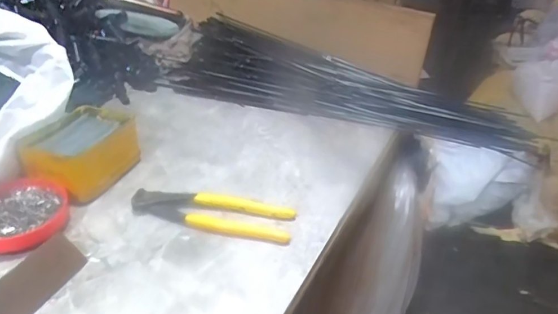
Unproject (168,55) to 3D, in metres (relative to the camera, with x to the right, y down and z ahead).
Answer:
(-0.193, -0.177, 0.781)

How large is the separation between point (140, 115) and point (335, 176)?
0.30 metres

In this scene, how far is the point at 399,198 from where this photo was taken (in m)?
0.77

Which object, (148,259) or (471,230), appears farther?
(471,230)

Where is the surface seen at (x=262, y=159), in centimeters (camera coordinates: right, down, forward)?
(-2.0, 0.3, 56.3)

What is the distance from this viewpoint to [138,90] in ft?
2.40

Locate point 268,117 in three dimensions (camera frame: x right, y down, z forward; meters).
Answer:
(-0.016, -0.059, 0.672)

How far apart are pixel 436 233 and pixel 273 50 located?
1.16m

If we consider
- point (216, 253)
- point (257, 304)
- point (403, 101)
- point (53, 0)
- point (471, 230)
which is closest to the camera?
point (257, 304)

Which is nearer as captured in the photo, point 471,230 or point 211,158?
point 211,158

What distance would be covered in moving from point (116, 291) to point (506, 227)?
5.523ft

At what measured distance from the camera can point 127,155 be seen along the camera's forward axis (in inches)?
20.34

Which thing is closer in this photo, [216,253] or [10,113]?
[216,253]

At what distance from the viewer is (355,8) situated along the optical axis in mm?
714

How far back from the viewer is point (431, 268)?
1483mm

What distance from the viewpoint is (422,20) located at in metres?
0.70

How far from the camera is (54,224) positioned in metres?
0.43

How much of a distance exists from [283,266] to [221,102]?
35.8 cm

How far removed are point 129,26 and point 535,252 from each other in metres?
1.51

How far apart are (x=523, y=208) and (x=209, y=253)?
5.275 ft

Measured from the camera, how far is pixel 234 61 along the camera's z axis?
0.78 meters

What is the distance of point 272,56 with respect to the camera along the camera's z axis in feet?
2.56

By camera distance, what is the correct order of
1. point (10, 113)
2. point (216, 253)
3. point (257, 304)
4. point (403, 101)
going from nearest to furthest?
1. point (257, 304)
2. point (216, 253)
3. point (10, 113)
4. point (403, 101)
